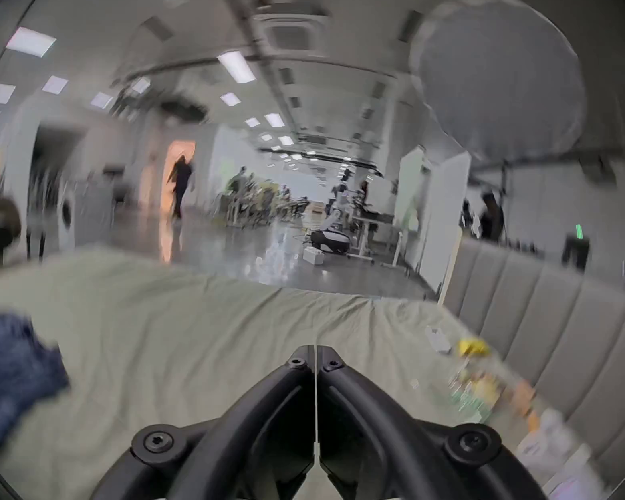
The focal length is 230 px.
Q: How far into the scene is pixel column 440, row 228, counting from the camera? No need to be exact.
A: Its depth is about 2544 millimetres.
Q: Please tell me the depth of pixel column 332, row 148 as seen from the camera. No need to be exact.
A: It's roughly 6885 millimetres from the lens.
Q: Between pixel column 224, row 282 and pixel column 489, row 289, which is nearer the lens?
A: It looks like pixel column 489, row 289 is nearer.
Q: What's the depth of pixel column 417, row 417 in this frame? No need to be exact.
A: 328 millimetres or so.
